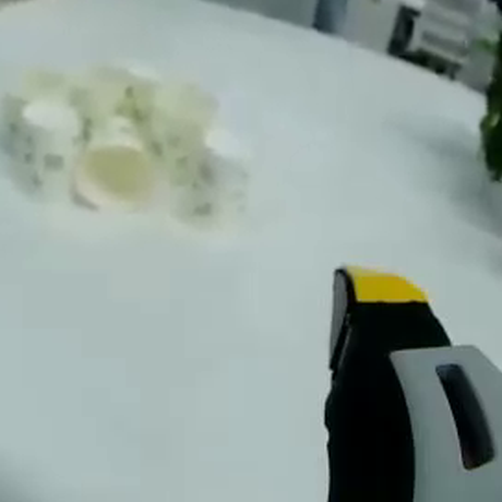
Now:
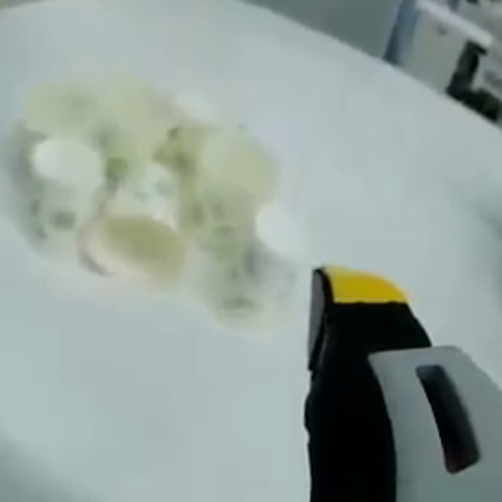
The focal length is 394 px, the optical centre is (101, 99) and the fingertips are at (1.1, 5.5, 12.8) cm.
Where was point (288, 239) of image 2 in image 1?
[232, 147]
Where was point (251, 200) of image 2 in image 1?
[201, 127]
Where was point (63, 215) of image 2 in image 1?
[53, 158]
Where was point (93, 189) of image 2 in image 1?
[74, 135]
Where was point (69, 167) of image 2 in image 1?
[53, 115]
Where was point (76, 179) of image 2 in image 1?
[61, 125]
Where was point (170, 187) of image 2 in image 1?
[132, 130]
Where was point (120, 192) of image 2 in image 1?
[94, 138]
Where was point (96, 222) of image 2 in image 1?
[80, 162]
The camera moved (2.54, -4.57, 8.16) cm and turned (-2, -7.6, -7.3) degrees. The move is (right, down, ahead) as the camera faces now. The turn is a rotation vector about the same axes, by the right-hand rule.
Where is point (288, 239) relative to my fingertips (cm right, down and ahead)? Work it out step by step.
Match in image 1: (232, 147)
Lens distortion: too large to triangulate
Estimated depth ≈ 23.2 cm
Right of the camera ≈ 12.6 cm
Down from the camera ≈ 9.5 cm
Offset = (right, down, depth) - fingertips = (12.6, 9.5, 23.2) - (1.1, 5.5, 12.8) = (11.5, 4.0, 10.4) cm
Between the fingers? no
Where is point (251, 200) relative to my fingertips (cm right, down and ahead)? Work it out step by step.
Match in image 1: (201, 127)
Lens distortion: too large to triangulate
Estimated depth ≈ 28.0 cm
Right of the camera ≈ 11.6 cm
Down from the camera ≈ 7.8 cm
Offset = (right, down, depth) - fingertips = (11.6, 7.8, 28.0) - (1.1, 5.5, 12.8) = (10.5, 2.3, 15.2) cm
Between the fingers? no
